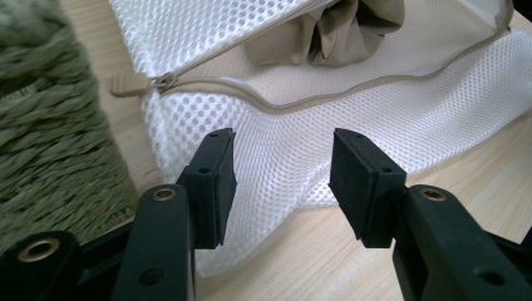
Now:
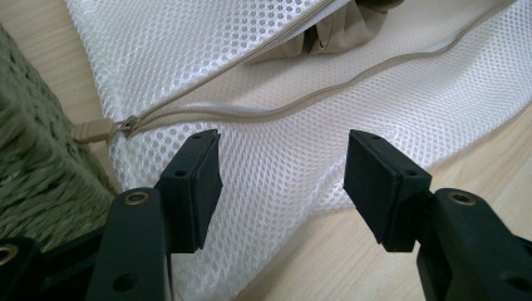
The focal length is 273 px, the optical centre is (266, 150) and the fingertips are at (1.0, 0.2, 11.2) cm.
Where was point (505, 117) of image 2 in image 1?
[475, 141]
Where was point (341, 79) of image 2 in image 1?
[337, 90]
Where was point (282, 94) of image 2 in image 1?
[283, 96]
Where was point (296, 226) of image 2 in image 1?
[285, 214]
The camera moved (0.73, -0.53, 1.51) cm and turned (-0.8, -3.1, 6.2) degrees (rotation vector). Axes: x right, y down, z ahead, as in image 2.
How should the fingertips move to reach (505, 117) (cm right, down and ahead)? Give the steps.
In image 1: (475, 141)
Lens distortion: small
With the camera's turn undone = (475, 141) rotated by (0.8, 3.1, -6.2) degrees = (497, 112)
Shift in x = 497 - 505 = -8 px, too small to triangulate
Estimated depth ≈ 20.1 cm
Right of the camera ≈ 17.8 cm
Down from the camera ≈ -2.5 cm
Offset = (right, down, depth) - fingertips = (17.8, -2.5, 20.1) - (1.0, 0.2, 11.2) = (16.8, -2.7, 8.9) cm
Would the fingertips close on that exact spot? no
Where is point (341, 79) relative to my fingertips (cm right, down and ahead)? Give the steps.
In image 1: (337, 90)
Lens distortion: small
With the camera's turn undone = (337, 90) rotated by (0.8, 3.1, -6.2) degrees = (346, 77)
Shift in x = 346 - 341 = 5 px, too small to triangulate
Estimated depth ≈ 19.1 cm
Right of the camera = (x - centre x) * depth / focal length = (341 - 266) * 19.1 / 273 = 5.2 cm
Down from the camera = (y - centre y) * depth / focal length = (79 - 150) * 19.1 / 273 = -5.0 cm
Offset = (right, down, depth) - fingertips = (5.2, -5.0, 19.1) - (1.0, 0.2, 11.2) = (4.2, -5.2, 7.9) cm
Would the fingertips close on that exact spot? no
